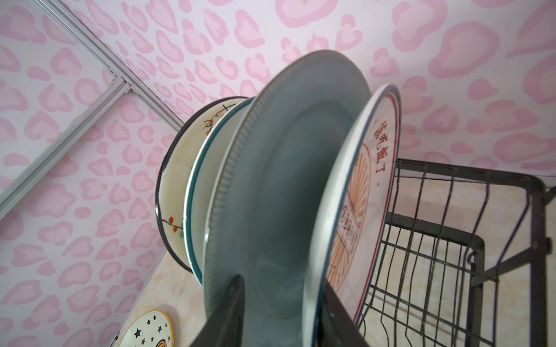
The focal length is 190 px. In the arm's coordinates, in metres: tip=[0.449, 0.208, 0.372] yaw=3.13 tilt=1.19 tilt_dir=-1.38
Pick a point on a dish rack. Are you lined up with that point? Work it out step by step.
Dish rack: pixel (448, 281)
Spot straight below the gripper: (366, 324)
Error right in the picture ≈ 0.148 m
Error up in the picture ≈ 0.053 m
Picture right, in the arm's axes = (cos(yaw), sin(yaw)) = (cos(3.13), sin(3.13)) = (-1.000, 0.012)
Picture up, in the arm's axes = (-sin(yaw), cos(yaw)) = (-0.012, -1.000)
Move = error right × picture right + error up × picture up = 0.148 × (-1.000, 0.012) + 0.053 × (-0.012, -1.000) = (-0.149, -0.051) m
Target = tip + move = (0.449, 0.208) + (-0.149, -0.051) = (0.300, 0.157) m
Length of the move = √((-0.149)² + (-0.051)²) = 0.157 m
Lined up (within 0.02 m)? 0.157 ≥ 0.02, so no
